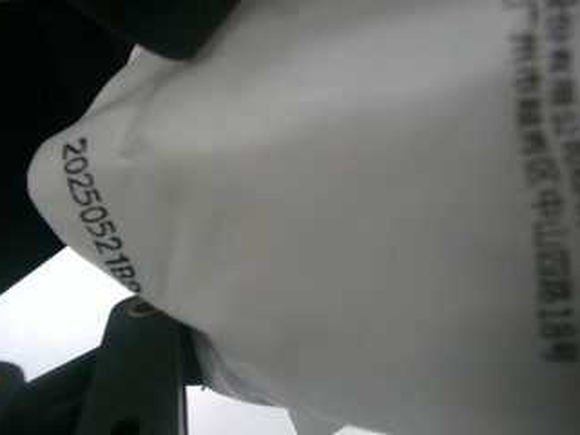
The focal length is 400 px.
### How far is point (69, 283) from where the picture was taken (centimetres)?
Estimated at 35.9 centimetres.

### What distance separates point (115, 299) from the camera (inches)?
About 12.6 inches from the camera.

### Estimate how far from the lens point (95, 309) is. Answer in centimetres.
31.5 centimetres, roughly.

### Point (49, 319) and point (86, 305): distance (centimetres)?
My estimate is 2.9 centimetres.

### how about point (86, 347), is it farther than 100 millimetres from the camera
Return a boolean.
True

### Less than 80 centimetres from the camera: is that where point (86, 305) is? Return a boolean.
True

